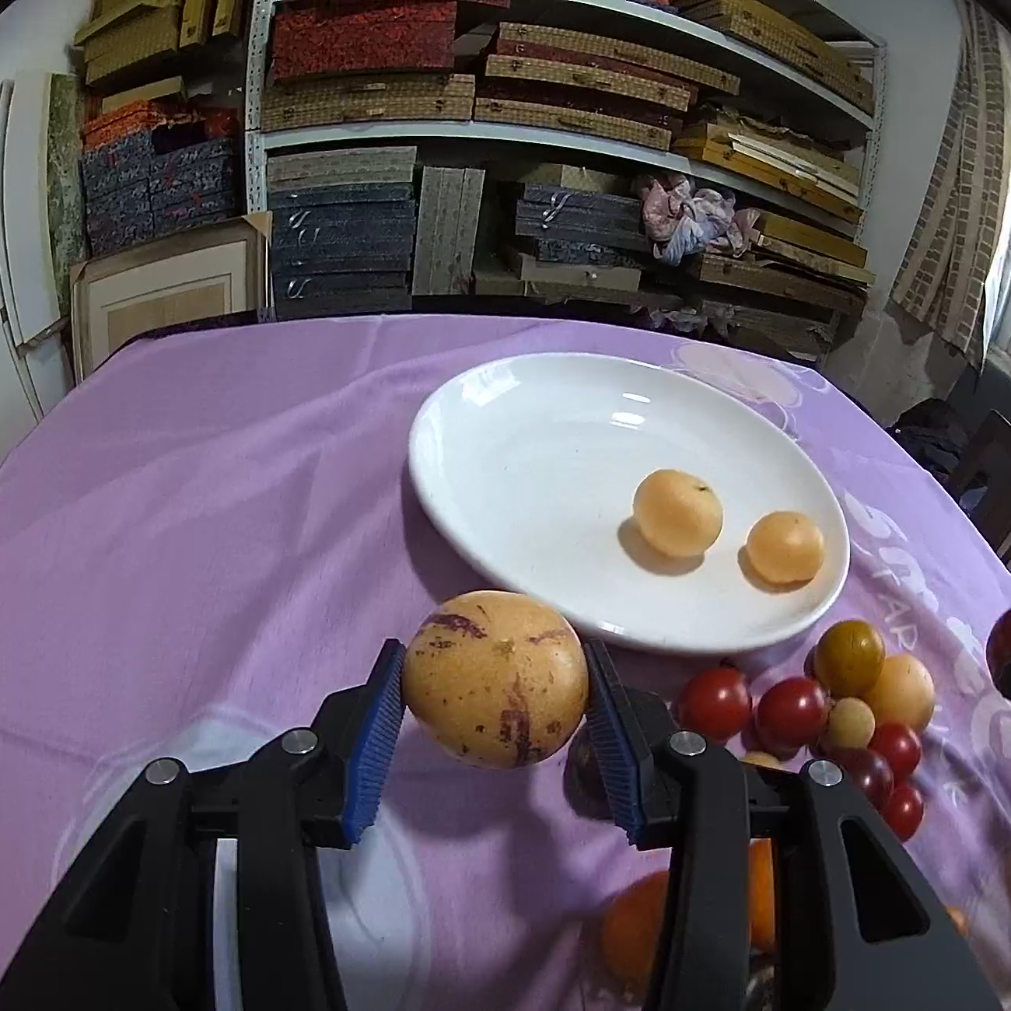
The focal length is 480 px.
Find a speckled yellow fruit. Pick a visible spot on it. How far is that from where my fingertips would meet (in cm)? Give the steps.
Where the fingertips would meet: pixel (495, 655), depth ≈ 13.1 cm
Speckled yellow fruit: pixel (494, 677), depth ≈ 9.8 cm
Forward = object depth - fingertip depth = 9.8 - 13.1 = -3.3 cm
Right of the fingertips ≈ 0.0 cm
Down from the fingertips ≈ -0.4 cm
Straight-line distance = √(forward² + right² + down²) = √((-3.3)² + 0.0² + (-0.4)²) = 3.3 cm
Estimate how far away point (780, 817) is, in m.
0.063
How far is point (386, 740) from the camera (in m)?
0.097
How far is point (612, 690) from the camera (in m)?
0.099
